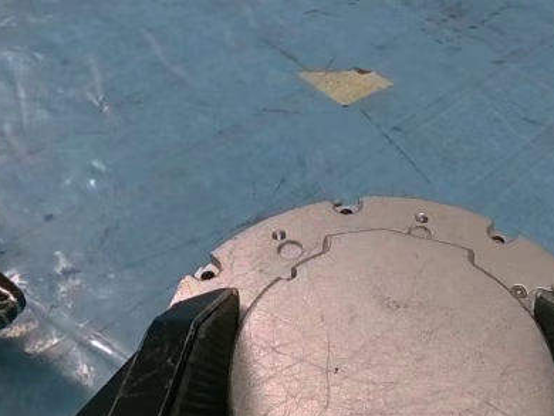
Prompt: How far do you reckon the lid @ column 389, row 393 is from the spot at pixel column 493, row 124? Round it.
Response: 6 inches

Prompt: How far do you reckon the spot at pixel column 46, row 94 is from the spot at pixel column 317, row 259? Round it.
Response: 6 inches

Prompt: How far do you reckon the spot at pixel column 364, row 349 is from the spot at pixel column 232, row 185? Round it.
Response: 4 inches

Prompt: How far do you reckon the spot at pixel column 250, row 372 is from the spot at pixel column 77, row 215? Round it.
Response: 4 inches

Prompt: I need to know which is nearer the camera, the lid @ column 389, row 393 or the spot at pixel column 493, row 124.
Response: the lid @ column 389, row 393

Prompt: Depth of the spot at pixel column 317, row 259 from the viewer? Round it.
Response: 4 inches

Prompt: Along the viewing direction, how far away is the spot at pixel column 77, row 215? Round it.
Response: 7 inches

